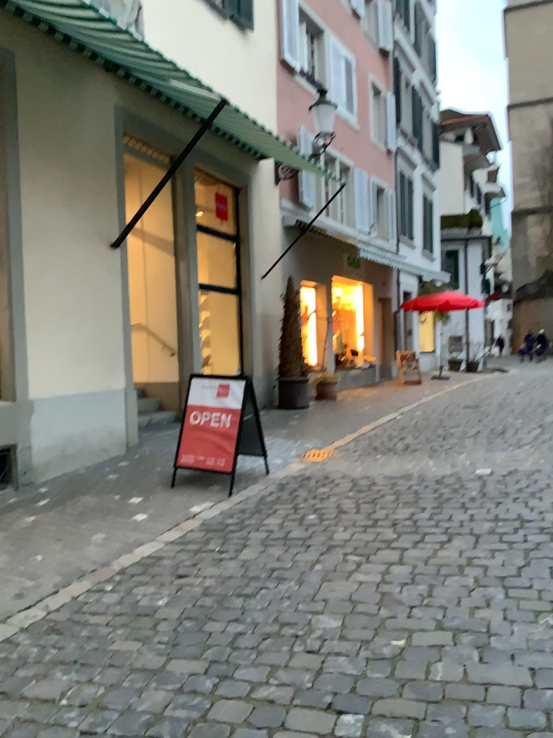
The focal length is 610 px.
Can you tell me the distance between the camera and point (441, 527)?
3.87m

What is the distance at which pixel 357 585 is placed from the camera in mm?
3139

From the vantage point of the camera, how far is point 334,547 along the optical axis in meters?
3.72

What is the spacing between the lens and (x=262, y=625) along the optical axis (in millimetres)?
2805

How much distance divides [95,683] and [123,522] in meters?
2.13

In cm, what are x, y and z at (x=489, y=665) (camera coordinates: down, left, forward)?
(114, -80, 229)

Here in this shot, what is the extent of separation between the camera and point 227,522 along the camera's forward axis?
4445mm

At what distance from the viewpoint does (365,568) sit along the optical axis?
3354mm

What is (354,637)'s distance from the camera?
2.62 meters

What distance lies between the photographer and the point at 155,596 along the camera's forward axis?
3.25 metres

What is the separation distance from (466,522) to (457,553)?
56cm

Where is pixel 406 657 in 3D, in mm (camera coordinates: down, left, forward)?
(1171, -517, 2412)

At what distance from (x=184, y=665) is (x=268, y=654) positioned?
0.35 metres

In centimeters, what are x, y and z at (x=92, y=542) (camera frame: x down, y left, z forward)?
(124, 125, 418)

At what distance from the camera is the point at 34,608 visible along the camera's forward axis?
3256 mm
